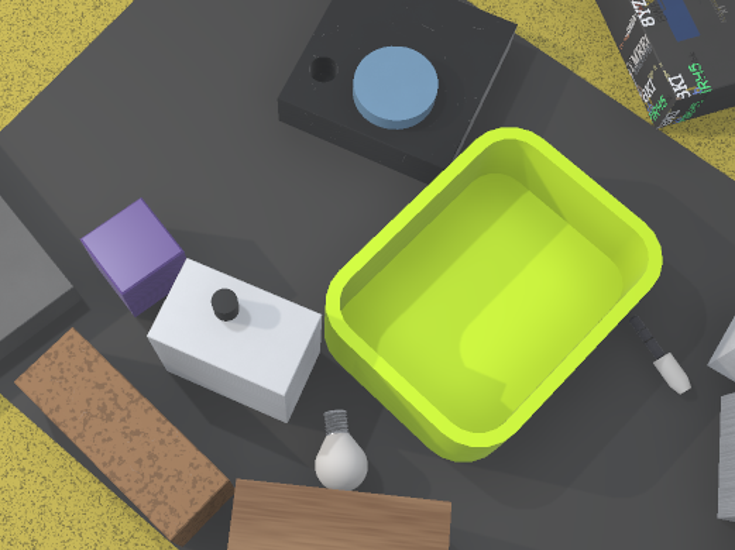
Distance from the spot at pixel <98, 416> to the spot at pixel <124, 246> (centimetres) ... 10.5
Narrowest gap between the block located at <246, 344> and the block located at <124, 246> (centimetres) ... 1.6
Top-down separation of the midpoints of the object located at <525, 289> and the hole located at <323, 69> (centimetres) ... 18.2
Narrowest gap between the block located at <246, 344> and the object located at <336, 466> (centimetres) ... 1.9
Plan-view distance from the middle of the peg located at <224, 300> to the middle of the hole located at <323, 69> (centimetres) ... 18.7
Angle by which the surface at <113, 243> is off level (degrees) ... 0
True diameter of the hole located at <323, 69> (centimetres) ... 1.9
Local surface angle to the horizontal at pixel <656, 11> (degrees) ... 0
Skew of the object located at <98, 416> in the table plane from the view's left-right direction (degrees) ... 42
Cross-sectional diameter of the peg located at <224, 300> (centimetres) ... 1.4
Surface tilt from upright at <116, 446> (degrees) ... 90
